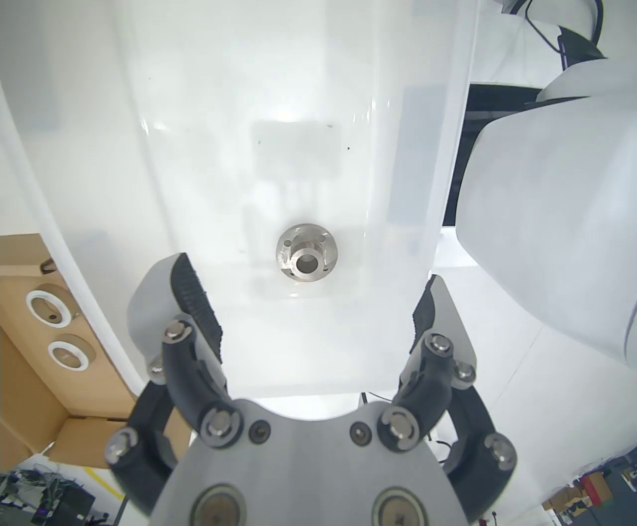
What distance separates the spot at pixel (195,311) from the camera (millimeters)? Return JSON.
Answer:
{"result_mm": 92}
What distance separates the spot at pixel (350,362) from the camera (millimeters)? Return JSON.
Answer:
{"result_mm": 300}
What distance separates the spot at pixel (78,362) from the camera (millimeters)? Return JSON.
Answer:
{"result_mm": 276}
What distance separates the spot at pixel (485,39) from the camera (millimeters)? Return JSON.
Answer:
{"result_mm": 430}
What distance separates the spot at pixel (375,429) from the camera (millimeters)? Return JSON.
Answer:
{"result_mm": 58}
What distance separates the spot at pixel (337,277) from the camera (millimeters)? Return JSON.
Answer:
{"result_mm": 238}
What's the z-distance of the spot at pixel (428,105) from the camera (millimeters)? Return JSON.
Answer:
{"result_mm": 171}
